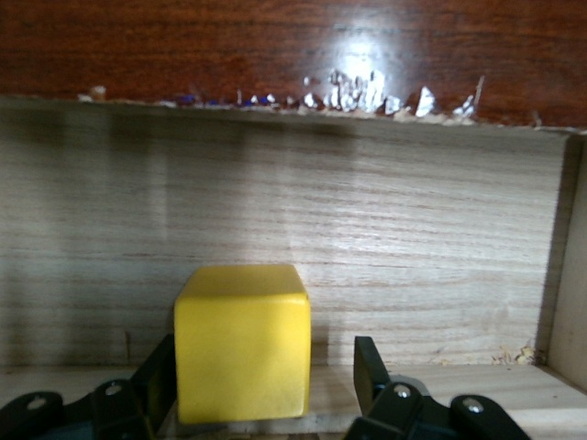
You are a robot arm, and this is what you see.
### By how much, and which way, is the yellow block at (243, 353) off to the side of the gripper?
0.8 cm to the left

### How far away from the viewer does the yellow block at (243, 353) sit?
12.6 cm

